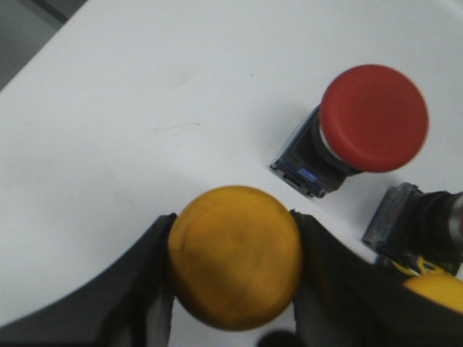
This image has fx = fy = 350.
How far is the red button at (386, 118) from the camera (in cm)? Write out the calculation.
Actual size ≈ 3.8 cm
Edges: (320, 118), (427, 118)
Apparent size = 427 - 320 = 107 px
Depth = focal length · actual size / apparent size = 350 · 3.8 / 107 = 12.4 cm
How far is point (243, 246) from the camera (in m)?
0.100
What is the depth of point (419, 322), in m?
0.062
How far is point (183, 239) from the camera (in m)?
0.101
